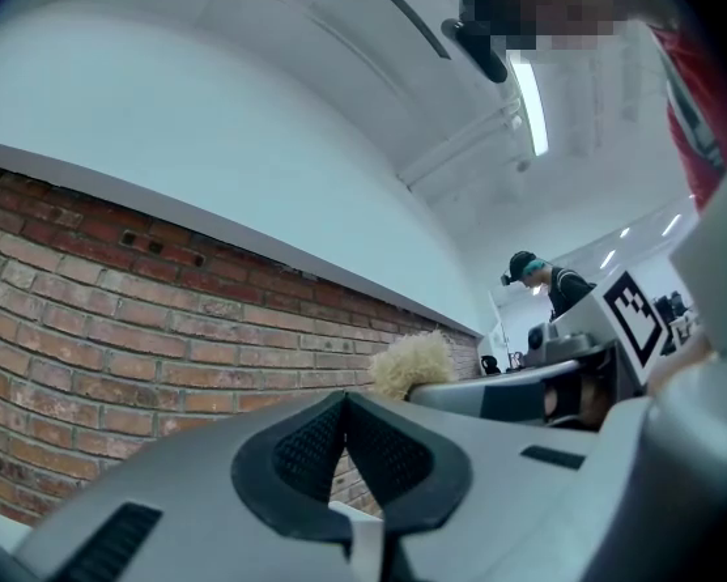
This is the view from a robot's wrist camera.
Distance of pixel x=394, y=119 from the lens (meters)? Number only.
=> 1.63
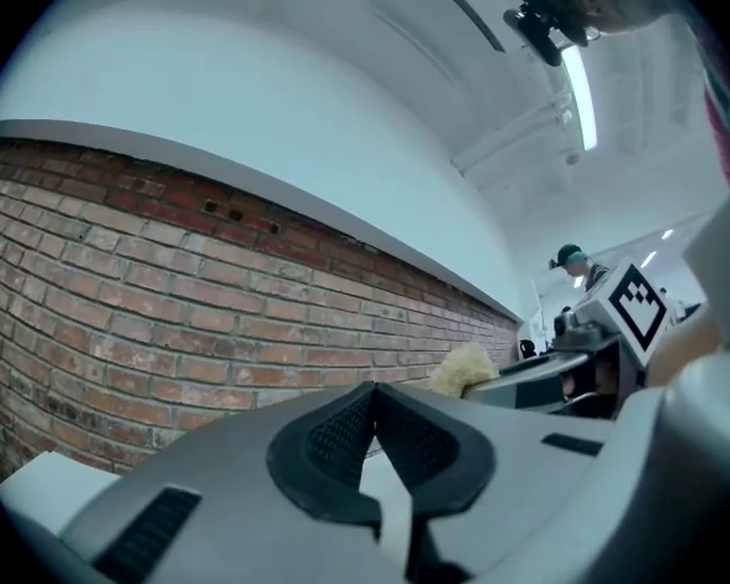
Distance of pixel x=510, y=400 from the lens (meters)? Number only.
=> 0.10
